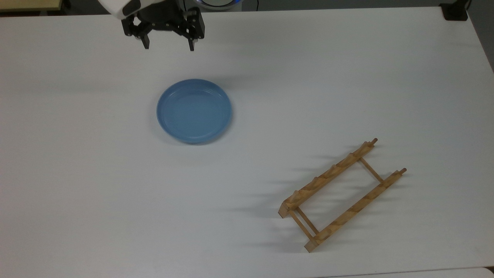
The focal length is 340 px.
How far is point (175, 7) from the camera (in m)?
0.593
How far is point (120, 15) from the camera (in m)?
0.522
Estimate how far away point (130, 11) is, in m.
0.529
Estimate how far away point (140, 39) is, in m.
0.687
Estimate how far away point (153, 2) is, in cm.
55.9
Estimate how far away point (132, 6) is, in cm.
52.5
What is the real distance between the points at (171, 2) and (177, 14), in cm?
4.2
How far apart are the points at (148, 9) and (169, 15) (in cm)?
3.7
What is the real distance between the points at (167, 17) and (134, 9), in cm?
7.4
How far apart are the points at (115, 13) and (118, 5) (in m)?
0.012
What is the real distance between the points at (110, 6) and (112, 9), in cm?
0.5
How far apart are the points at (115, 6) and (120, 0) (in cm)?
1.2
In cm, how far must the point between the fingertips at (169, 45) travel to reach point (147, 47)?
4.5
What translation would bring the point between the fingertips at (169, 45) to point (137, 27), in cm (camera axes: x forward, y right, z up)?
-4.6, -5.1, 2.4
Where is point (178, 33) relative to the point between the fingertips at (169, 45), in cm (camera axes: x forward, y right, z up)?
-6.6, 3.1, 0.5
